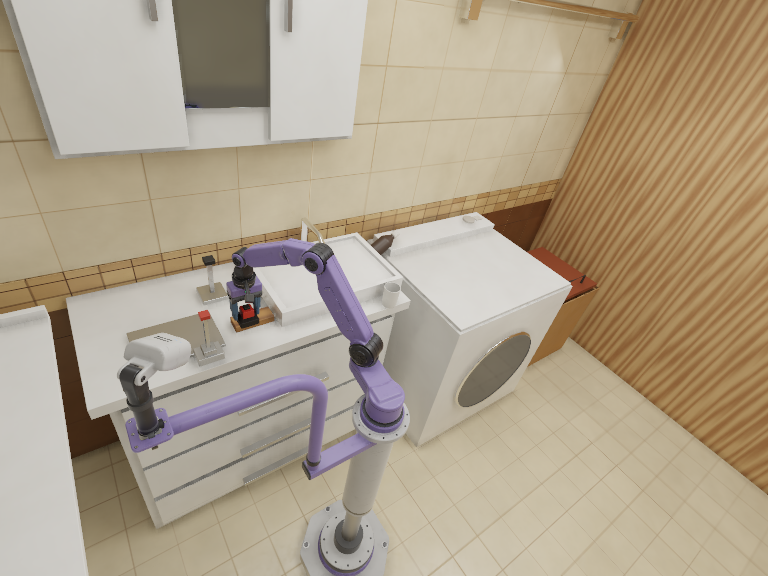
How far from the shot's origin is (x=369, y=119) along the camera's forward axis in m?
1.726

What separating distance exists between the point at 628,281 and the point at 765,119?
1061mm

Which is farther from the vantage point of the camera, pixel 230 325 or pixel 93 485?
pixel 93 485

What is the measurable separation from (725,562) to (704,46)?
8.298 feet

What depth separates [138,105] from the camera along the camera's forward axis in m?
1.145

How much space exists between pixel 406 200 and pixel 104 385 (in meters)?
1.500

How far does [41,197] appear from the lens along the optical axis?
4.062 ft

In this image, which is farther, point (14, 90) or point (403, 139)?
point (403, 139)

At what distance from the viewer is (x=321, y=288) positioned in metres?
1.105

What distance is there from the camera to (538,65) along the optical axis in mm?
2106

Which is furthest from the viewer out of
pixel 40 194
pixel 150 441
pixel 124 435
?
pixel 124 435

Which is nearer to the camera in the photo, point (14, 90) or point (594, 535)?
point (14, 90)

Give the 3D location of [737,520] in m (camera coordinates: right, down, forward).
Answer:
(1.857, 1.221, 2.198)

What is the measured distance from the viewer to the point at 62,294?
1.434 m

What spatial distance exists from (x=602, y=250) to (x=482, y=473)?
5.398 ft

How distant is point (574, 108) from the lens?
249.9 cm

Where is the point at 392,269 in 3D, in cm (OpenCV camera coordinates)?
(3.6, -7.9, 177.9)

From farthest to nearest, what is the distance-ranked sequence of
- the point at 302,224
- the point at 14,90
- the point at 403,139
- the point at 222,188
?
the point at 403,139 > the point at 302,224 > the point at 222,188 > the point at 14,90

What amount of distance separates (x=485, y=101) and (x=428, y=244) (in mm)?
745

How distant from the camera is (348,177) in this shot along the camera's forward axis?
6.043ft

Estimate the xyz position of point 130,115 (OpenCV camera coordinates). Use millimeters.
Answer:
(-695, -473, 1148)

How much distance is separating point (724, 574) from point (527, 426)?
1049mm

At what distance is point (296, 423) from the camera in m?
1.829
